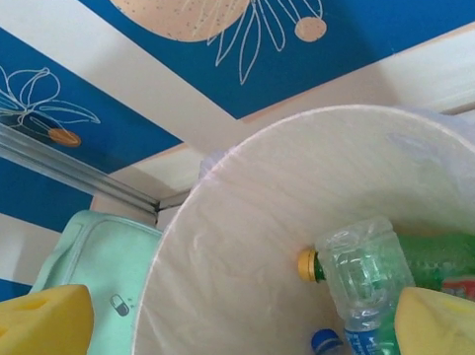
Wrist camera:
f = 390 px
From the hand's current position, the green bottle @ (445, 255) is to the right.
Only counting the approach direction, the green bottle @ (445, 255) is forward of the fingertip plane by 171 millimeters.
